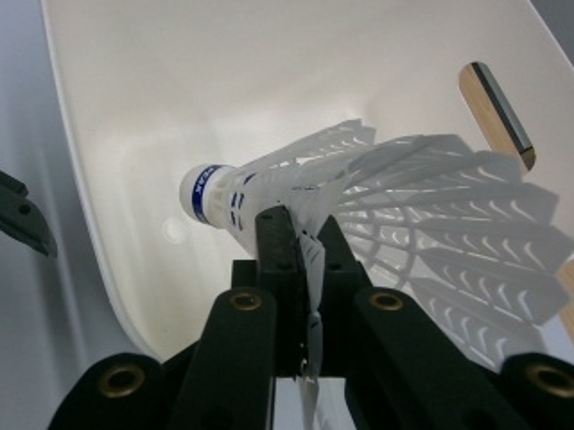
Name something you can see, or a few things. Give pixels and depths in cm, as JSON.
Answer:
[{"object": "white bin", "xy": [147, 108], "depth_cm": 25.5}, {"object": "white shuttlecock", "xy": [379, 215], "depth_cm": 16.5}]

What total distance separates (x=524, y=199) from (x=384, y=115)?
0.747ft

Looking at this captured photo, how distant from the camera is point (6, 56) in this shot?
0.832 ft

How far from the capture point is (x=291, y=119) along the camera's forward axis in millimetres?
324

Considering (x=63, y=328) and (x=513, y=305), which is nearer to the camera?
(x=513, y=305)

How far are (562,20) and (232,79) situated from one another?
1304mm

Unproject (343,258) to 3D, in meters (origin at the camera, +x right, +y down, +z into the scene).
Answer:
(0.012, 0.010, 0.086)

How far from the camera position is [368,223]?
165mm

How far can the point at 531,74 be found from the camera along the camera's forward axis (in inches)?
9.59

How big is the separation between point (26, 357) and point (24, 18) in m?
0.237

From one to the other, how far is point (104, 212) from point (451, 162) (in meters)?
0.200

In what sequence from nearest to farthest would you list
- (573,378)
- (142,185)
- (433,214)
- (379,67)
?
(573,378)
(433,214)
(142,185)
(379,67)

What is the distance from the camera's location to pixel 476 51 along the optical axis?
26.7 centimetres

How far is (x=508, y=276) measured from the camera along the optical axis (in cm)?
13.1

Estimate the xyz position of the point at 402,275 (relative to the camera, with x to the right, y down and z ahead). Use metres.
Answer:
(0.046, 0.024, 0.161)

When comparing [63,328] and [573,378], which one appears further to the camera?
[63,328]

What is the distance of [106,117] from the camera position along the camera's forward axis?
0.785 feet

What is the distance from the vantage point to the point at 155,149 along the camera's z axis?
0.881 feet
